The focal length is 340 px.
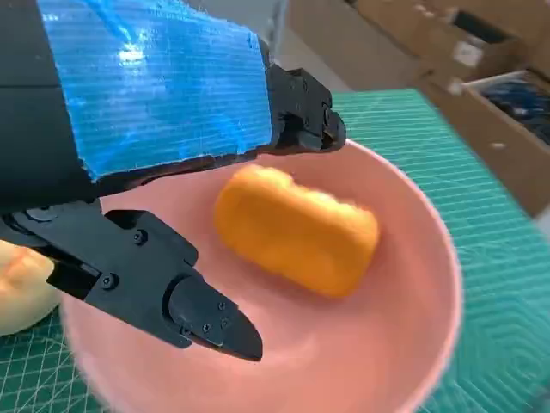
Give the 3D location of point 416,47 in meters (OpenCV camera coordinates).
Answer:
(0.701, -0.790, 1.643)

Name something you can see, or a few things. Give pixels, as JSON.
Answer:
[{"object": "bread", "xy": [297, 231]}, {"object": "bowl", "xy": [412, 258]}]

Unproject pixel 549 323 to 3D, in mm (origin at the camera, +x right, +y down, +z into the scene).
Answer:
(215, 89, 261)

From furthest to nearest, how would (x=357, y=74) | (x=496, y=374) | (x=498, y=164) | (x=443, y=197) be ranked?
(x=357, y=74) > (x=498, y=164) > (x=443, y=197) > (x=496, y=374)

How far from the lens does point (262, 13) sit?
829mm

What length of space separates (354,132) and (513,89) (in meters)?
1.34

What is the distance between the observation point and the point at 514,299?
27.2cm

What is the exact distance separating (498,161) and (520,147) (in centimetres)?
9.2

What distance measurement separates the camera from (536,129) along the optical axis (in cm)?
118.0

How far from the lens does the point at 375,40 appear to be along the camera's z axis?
70.57 inches

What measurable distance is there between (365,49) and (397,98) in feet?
5.04

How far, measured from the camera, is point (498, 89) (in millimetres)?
1335

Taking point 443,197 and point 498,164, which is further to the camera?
point 498,164

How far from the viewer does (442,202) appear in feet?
1.10

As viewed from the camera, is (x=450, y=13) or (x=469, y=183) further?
(x=450, y=13)

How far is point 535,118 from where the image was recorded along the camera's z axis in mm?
1221

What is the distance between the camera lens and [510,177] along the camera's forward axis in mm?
1224

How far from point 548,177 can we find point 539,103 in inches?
14.47
